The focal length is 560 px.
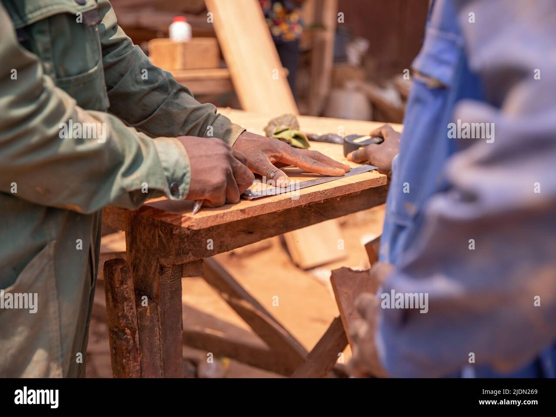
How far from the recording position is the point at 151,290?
1680mm

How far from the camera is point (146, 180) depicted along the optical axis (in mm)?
1265

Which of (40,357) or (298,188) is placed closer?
(40,357)

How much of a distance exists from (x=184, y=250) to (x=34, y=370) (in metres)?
0.50

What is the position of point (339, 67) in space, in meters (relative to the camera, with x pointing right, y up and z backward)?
(0.85, 1.94, -7.69)

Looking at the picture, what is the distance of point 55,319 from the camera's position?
1.28m

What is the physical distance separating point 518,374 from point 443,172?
441 mm

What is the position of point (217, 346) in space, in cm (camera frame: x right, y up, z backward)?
(-32, -73, -297)

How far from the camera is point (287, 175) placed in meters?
1.86

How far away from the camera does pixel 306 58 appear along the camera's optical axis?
7642 mm

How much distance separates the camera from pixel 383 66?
9671mm

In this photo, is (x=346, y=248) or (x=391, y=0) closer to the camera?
(x=346, y=248)

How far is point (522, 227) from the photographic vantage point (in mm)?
805

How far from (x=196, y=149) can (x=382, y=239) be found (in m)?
0.52

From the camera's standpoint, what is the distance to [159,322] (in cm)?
171

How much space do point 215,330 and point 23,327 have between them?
2334 millimetres

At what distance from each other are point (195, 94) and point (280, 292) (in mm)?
1719

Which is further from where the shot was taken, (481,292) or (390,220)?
(390,220)

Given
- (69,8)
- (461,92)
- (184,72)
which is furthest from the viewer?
(184,72)

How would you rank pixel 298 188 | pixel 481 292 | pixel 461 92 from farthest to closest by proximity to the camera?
pixel 298 188
pixel 461 92
pixel 481 292

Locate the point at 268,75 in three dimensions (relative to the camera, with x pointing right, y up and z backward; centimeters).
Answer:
(-8, 110, -461)

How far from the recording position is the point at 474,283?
33.0 inches

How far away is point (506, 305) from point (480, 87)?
0.40 m
